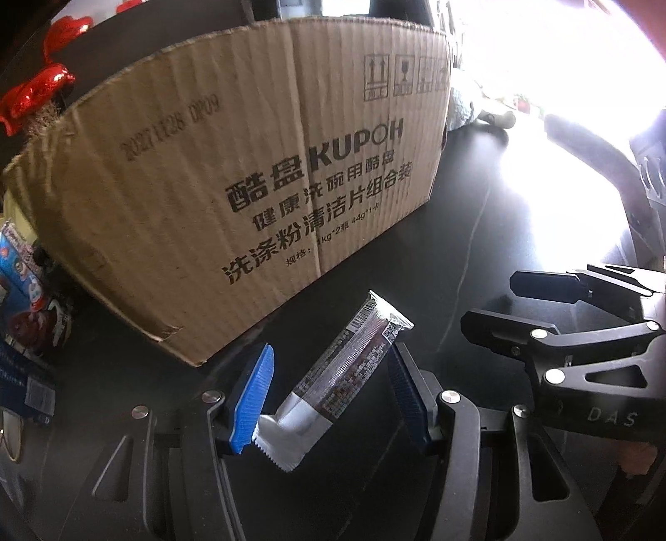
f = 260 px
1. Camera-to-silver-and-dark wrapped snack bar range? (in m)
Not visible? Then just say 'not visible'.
0.121
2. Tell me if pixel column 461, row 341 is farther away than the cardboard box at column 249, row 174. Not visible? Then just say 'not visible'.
Yes
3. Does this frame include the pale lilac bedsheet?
No
